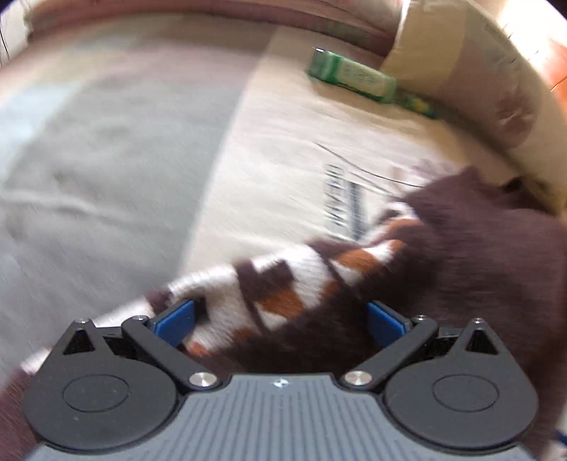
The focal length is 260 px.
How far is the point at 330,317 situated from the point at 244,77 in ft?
0.97

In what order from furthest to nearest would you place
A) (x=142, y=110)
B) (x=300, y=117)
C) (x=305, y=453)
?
(x=300, y=117), (x=142, y=110), (x=305, y=453)

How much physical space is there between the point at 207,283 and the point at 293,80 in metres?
0.30

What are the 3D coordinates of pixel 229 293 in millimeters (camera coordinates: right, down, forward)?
(-27, 29, 133)

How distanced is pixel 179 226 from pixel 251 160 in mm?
84

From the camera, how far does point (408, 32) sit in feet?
1.04

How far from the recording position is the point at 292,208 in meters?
0.20

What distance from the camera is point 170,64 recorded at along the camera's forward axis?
0.28m

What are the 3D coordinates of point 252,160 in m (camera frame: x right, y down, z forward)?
(-0.024, -0.065, 0.212)

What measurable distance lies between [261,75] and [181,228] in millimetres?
247

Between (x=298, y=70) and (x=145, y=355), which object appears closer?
(x=145, y=355)

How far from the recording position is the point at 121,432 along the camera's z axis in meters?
0.04

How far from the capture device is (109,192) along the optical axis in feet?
0.55

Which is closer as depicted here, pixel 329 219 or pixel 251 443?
pixel 251 443

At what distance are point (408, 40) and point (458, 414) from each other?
1.671 feet

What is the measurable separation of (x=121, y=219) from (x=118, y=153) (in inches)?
2.79

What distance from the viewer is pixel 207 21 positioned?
41.0cm

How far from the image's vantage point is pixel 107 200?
0.535ft

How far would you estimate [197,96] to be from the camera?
9.70 inches

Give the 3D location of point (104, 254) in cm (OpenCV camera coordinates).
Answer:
(-11.5, 1.1, 14.4)

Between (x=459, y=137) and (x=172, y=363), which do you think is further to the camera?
(x=459, y=137)

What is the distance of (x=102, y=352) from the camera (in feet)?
0.20

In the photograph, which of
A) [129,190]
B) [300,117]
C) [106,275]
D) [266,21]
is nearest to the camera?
[106,275]
